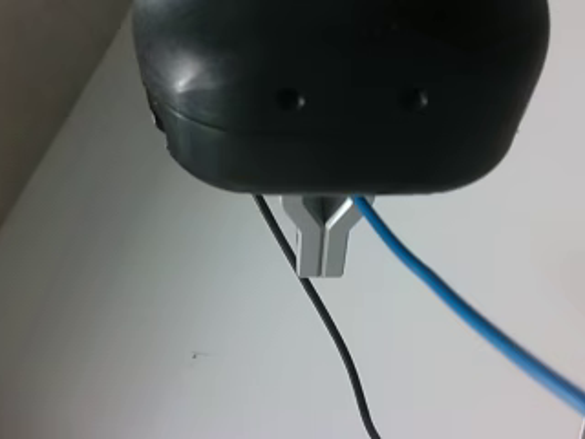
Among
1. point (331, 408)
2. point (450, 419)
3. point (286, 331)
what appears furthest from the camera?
point (286, 331)

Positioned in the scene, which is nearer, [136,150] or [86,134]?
[136,150]

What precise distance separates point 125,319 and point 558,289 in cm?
51.3

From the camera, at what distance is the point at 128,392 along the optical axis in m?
0.639

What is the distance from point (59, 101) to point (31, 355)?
46.8cm

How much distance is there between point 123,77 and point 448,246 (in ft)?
2.489

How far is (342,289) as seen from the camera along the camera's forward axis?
539 mm

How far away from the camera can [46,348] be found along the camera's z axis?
74.9 centimetres

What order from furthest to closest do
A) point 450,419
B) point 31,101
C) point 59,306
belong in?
point 31,101, point 59,306, point 450,419

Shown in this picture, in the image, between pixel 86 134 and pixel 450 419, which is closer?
pixel 450 419

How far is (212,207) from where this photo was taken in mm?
715

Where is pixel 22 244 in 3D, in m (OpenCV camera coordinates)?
(-0.441, 0.040, 0.903)

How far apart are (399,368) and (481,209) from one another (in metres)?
0.151

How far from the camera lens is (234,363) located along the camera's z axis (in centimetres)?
58.2

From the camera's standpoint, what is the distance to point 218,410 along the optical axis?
1.853 feet

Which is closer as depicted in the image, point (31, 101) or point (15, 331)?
point (15, 331)

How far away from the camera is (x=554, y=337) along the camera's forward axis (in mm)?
363

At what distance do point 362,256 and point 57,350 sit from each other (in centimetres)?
45.1

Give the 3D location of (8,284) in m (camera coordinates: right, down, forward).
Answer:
(-0.449, 0.103, 0.869)

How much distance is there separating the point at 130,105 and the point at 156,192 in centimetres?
22.8

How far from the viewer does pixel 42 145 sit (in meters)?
0.995

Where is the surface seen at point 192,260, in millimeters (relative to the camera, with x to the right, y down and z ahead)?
(-124, 51, 687)

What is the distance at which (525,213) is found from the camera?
41.1cm
